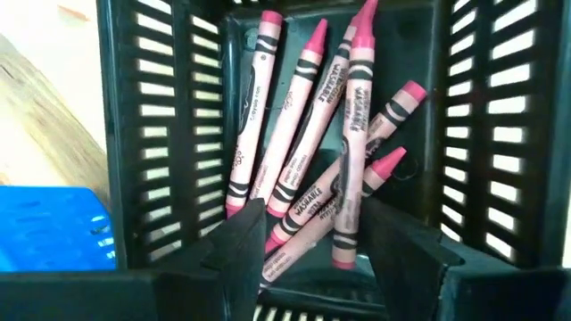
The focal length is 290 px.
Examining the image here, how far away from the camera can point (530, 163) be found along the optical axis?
0.061 metres

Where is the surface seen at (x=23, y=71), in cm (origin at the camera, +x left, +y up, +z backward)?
(15.2, 5.0, -16.2)

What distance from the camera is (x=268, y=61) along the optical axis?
0.118 m

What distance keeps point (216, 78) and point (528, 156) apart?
0.351ft

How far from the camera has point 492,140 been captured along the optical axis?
75 mm

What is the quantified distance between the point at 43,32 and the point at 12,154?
0.076m

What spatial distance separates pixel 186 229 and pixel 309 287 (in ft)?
0.197

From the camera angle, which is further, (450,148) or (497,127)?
(450,148)

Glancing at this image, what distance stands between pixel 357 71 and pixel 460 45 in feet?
0.110

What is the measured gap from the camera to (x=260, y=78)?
0.389 feet

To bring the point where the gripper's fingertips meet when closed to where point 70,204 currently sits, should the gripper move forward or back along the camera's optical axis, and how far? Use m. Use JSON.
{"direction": "forward", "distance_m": 0.027}

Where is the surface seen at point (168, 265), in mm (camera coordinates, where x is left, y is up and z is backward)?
(25, -21, -57)

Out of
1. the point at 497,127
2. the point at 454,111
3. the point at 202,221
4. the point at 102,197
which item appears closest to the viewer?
the point at 497,127

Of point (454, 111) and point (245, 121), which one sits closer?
point (454, 111)

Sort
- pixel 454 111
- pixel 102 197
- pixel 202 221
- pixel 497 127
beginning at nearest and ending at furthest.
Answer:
pixel 497 127 < pixel 454 111 < pixel 202 221 < pixel 102 197

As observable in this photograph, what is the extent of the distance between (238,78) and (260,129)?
2.4 centimetres

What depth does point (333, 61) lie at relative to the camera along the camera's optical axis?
0.111 m

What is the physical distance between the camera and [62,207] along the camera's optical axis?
0.430 feet

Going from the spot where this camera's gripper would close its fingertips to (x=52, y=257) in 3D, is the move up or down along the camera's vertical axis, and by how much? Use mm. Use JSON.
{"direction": "down", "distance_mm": 19}

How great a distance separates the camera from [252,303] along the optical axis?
83mm

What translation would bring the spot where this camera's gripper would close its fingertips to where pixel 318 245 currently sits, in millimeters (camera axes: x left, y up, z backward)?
(-1, -19, -17)

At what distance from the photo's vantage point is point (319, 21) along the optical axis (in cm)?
11.3

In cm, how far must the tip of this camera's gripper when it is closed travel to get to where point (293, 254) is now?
2.7

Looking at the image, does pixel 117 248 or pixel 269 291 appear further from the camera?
pixel 269 291

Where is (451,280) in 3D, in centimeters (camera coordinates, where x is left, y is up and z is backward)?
(-3.2, -2.4, -5.7)

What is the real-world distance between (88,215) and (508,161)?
0.555 ft

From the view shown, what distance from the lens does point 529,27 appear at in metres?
0.062
